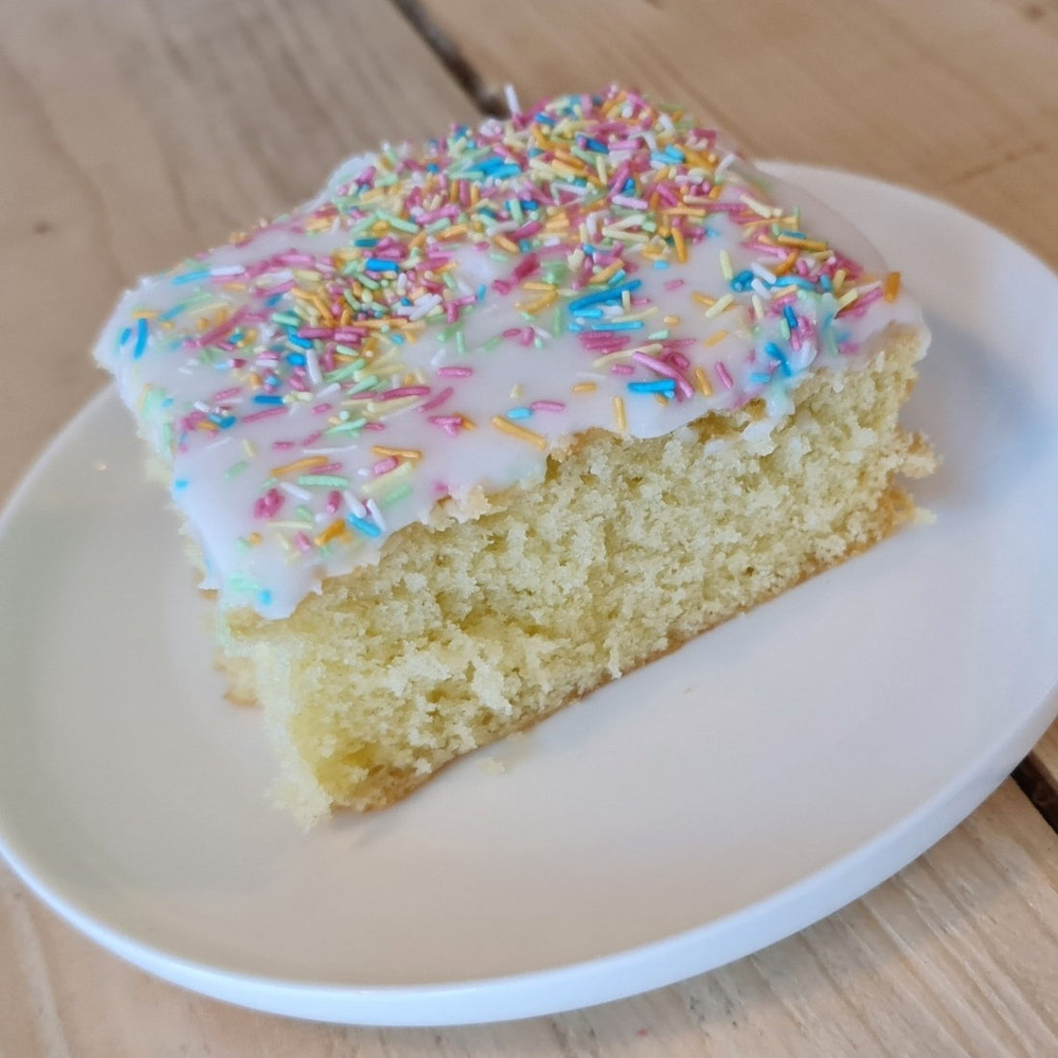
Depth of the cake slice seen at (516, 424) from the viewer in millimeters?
173
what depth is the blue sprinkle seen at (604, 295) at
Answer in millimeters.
182
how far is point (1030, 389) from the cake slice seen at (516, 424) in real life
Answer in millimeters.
64
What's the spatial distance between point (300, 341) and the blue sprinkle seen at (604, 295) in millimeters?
33
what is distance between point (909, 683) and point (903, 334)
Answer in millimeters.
38
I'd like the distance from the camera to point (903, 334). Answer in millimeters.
184
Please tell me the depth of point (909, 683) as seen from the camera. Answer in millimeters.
177
